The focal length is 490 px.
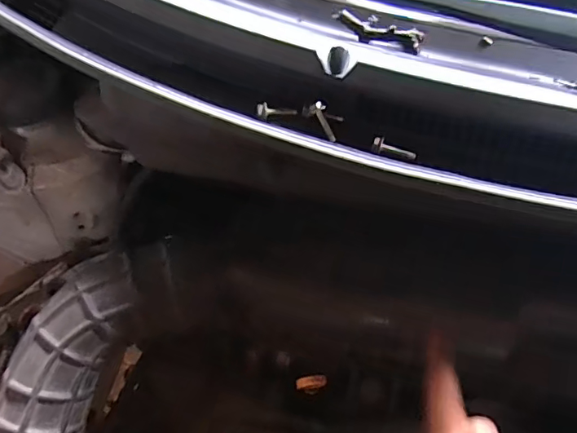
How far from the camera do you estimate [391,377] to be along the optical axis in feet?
1.383

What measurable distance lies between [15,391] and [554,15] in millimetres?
463

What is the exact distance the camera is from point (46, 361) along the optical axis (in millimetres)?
355

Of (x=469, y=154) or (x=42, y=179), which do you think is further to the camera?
(x=42, y=179)

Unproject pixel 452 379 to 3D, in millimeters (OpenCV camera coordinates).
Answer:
(105, 104, 315)

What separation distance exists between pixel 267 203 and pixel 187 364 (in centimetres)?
16.6

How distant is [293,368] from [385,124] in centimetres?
21.9

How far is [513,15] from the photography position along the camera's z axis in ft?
1.141

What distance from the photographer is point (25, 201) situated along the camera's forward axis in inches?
19.33

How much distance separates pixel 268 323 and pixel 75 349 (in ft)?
0.497

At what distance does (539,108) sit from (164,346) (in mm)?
361

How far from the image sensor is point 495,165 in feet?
1.236

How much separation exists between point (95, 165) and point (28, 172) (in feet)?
0.206

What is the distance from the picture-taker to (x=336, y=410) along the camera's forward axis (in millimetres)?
421

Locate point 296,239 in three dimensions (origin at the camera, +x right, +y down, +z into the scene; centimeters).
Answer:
(0.6, 1.9, 41.0)

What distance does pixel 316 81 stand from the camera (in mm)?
331

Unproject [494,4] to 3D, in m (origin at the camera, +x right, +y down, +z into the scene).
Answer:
(0.147, -0.152, 0.347)

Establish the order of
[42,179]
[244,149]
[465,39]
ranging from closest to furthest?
1. [465,39]
2. [244,149]
3. [42,179]

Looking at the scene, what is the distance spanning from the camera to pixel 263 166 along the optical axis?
1.279 feet

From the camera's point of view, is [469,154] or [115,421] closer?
[469,154]

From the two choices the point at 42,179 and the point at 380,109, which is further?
the point at 42,179

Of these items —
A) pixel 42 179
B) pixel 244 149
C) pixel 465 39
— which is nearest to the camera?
pixel 465 39

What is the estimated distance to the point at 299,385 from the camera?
1.373 feet
